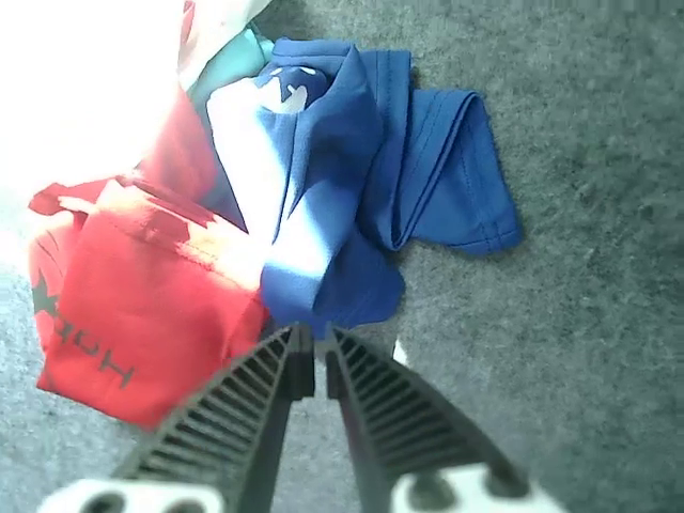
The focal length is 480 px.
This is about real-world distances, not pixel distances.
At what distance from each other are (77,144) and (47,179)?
2.7 centimetres

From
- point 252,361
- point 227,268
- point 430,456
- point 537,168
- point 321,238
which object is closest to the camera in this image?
point 430,456

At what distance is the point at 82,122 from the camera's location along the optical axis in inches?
8.12

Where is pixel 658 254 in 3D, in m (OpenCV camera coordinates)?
(0.164, -0.002, 0.249)

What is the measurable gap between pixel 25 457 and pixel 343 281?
0.873 ft

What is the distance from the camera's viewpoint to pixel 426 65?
0.27 m

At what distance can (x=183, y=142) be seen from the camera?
8.94 inches

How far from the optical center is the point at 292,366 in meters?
0.12

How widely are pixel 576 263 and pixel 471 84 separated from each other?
0.370ft

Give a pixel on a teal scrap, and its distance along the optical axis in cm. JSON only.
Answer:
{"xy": [231, 60], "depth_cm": 25.3}

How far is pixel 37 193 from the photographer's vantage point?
235 mm

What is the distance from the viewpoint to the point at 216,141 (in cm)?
21.8

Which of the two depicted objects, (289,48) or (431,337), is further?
(431,337)

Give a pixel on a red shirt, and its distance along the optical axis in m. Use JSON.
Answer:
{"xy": [128, 310], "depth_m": 0.229}

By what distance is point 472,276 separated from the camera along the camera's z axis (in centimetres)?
26.8

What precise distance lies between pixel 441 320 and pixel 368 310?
0.05 m

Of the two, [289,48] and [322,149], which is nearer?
[322,149]

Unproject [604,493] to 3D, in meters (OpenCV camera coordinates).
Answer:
(0.138, 0.123, 0.252)

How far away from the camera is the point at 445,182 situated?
26.0 cm
